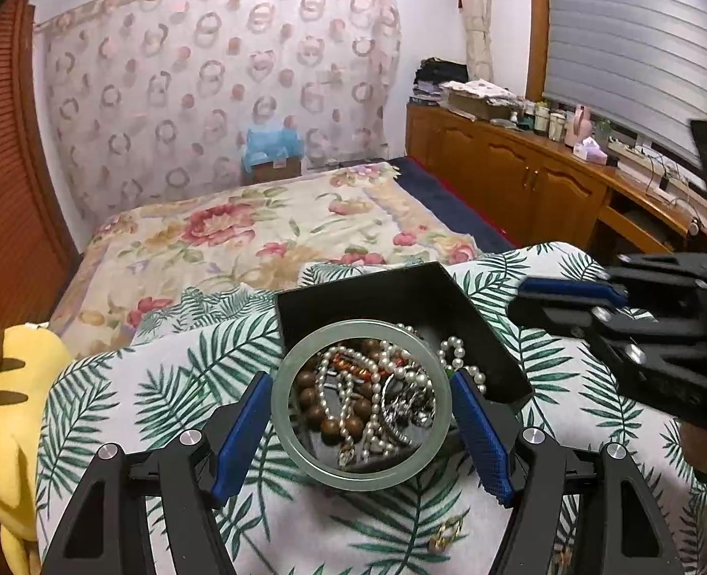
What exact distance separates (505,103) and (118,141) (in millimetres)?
2216

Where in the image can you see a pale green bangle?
(361, 404)

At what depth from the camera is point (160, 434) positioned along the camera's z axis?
0.580ft

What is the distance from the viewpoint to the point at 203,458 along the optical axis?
0.07 m

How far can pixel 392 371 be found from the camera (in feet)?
0.64

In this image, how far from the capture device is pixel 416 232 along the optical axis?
0.92 meters

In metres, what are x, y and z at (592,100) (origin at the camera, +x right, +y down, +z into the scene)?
(1.276, -1.030, 1.064)

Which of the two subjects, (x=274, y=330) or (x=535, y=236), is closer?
(x=274, y=330)

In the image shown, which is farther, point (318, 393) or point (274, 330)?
point (274, 330)

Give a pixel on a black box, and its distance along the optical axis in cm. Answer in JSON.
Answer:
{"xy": [399, 300], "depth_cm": 23.9}

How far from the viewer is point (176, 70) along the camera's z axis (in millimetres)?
1234

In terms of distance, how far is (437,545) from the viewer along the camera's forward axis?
5.01 inches

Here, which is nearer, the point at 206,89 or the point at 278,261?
the point at 278,261

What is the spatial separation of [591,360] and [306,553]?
279 millimetres

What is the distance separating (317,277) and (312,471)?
1.778 ft

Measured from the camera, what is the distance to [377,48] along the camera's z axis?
1.57 meters

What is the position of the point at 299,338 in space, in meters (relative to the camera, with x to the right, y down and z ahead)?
(-0.041, 0.038, 0.231)

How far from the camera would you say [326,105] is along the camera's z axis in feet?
5.69

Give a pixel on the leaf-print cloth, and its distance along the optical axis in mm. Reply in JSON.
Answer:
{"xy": [127, 396], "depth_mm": 197}

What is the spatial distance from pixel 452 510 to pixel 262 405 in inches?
5.37

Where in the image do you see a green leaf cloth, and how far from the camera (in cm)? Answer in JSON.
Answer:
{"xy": [172, 386], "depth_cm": 21.0}
